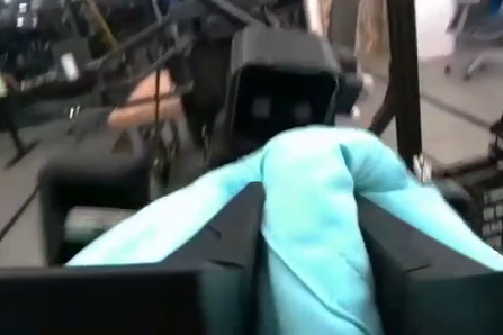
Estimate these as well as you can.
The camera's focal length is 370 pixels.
claw tip to the blue cloth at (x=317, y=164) distance (inches): 1.2
